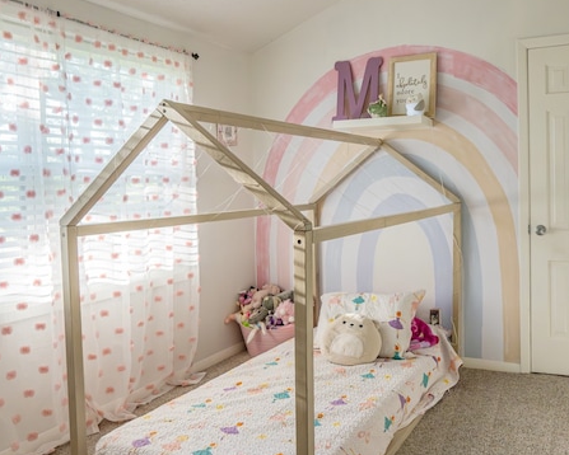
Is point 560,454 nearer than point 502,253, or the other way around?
point 560,454

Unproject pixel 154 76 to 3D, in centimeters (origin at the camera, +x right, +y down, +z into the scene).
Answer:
(-77, -90, 339)

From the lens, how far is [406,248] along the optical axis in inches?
152

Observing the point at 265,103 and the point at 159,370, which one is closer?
the point at 159,370

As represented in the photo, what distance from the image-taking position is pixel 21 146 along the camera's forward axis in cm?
265

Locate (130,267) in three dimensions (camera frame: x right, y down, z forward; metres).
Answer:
(-0.85, 0.22, 3.21)

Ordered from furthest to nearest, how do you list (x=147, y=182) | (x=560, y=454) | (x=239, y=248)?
1. (x=239, y=248)
2. (x=147, y=182)
3. (x=560, y=454)

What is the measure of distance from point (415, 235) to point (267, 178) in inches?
47.5

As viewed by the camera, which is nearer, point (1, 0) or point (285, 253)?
point (1, 0)

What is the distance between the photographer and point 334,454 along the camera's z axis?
2144 mm

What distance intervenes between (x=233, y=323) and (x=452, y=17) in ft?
8.55

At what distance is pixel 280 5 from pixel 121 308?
2165mm

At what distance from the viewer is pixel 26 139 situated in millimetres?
2673

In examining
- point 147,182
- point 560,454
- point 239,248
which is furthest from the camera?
point 239,248

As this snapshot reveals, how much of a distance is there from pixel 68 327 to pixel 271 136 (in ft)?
7.60

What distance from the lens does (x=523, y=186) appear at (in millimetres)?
3439

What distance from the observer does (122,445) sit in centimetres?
231

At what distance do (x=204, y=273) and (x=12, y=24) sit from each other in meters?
1.90

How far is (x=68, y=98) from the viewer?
113 inches

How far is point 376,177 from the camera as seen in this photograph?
393cm

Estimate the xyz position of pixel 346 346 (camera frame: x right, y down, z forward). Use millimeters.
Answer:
(335, 632, 3036)

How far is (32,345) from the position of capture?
2787 millimetres

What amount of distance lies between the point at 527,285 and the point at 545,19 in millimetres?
1636
